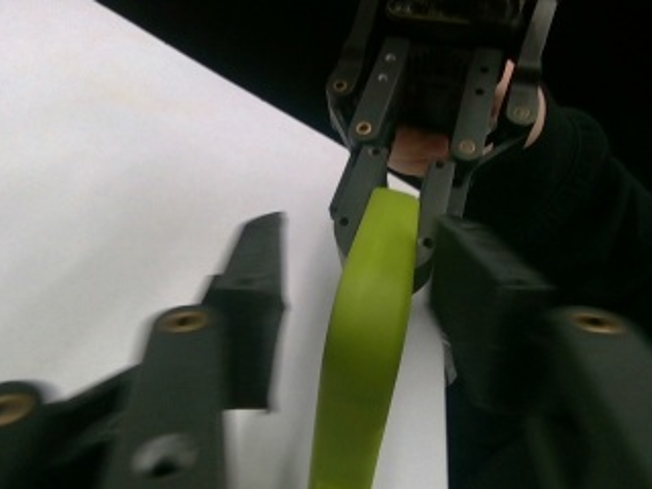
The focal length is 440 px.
1. What's the depth to the spot at 27,80?
A. 18 cm
B. 34 cm
B.
2. From where this photo was taken, how far away is the case at 361,345?
A. 20 cm
B. 10 cm
C. 85 cm
D. 41 cm
B.
3. How long would a straight line from the spot at 88,331 to the case at 361,345 be?
A. 28 cm
B. 19 cm
B.
4. Estimate the camera's range to the spot at 363,251.
A. 18 cm
B. 9 cm
B.
